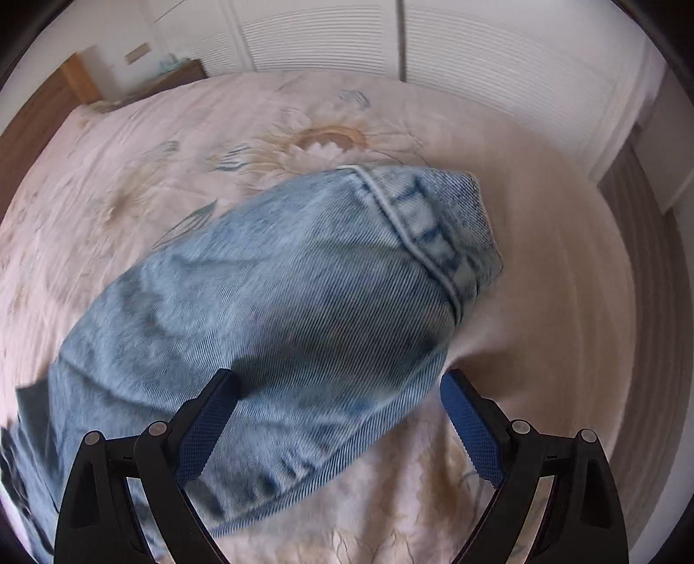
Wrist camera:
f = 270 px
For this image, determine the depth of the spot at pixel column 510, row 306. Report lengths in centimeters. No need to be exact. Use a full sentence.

Along the camera's viewing axis, the spot at pixel column 510, row 306 is 12 centimeters out.

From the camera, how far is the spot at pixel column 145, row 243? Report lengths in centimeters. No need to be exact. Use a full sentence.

Relative to the camera, the spot at pixel column 145, row 243 sits at a depth of 18 centimeters.

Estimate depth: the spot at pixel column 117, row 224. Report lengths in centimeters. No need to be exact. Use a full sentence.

The camera sees the spot at pixel column 117, row 224 at a depth of 20 centimeters.

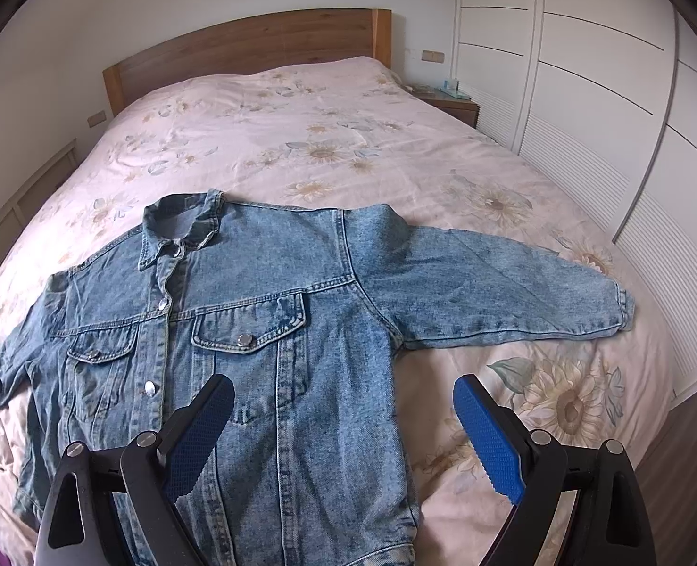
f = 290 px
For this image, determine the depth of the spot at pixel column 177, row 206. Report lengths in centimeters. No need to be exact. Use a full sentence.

Along the camera's viewing axis, the spot at pixel column 177, row 206 is 47 centimeters out.

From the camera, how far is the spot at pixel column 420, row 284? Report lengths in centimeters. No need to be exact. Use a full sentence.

Relative to the camera, the spot at pixel column 420, row 284 sits at a depth of 34 centimeters.

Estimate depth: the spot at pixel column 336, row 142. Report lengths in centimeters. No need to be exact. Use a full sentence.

The camera sees the spot at pixel column 336, row 142 at a depth of 66 centimeters.

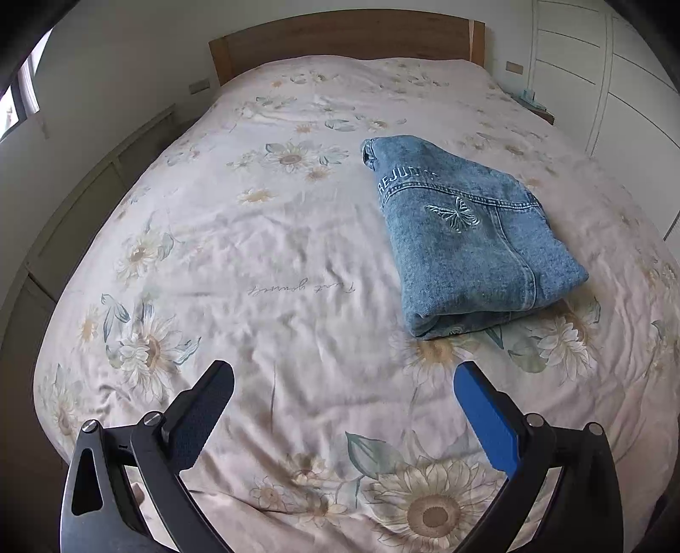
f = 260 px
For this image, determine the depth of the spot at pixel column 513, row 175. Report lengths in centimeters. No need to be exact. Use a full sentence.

Along the camera's viewing axis, the spot at pixel column 513, row 175 is 44 centimeters out.

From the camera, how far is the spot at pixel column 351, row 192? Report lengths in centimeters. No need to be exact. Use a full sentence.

Relative to the camera, the spot at pixel column 351, row 192 sits at a depth of 43 centimeters.

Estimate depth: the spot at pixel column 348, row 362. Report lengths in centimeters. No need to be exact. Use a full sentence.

The camera sees the spot at pixel column 348, row 362 at a depth of 27 centimeters.

